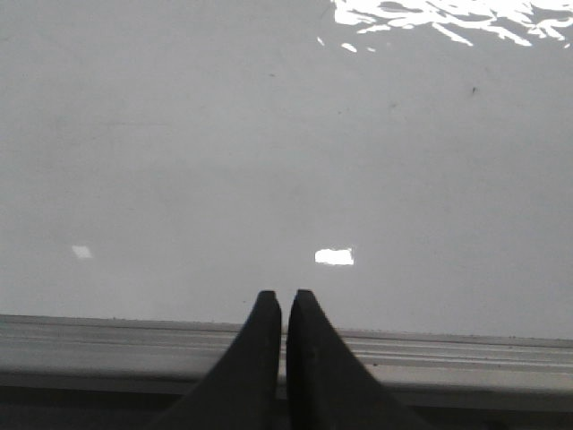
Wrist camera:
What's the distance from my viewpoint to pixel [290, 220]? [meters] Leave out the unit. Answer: 0.169
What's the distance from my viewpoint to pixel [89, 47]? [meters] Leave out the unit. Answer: 0.177
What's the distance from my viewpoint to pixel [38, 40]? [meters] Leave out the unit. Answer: 0.178
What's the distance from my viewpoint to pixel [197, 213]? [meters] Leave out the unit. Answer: 0.171
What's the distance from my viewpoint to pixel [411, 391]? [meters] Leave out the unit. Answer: 0.156
